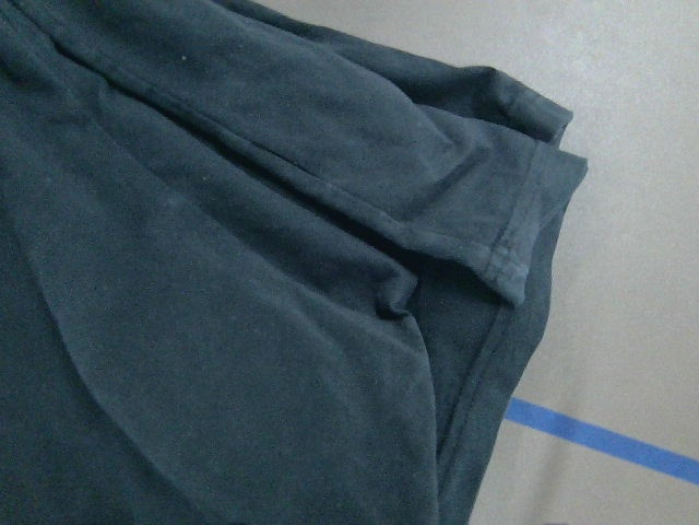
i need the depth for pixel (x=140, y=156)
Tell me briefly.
I'd estimate 22.1 cm.

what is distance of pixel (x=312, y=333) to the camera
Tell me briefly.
Roughly 19.5 cm from the viewpoint.

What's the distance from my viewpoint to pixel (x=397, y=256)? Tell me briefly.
It's about 21.5 cm away.

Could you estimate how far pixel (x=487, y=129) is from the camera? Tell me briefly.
Maybe 22.4 cm.

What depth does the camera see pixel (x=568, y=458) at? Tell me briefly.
The depth is 21.5 cm.

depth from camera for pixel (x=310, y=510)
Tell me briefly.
About 18.4 cm.

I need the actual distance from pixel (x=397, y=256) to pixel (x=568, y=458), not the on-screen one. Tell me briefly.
roughly 11.3 cm

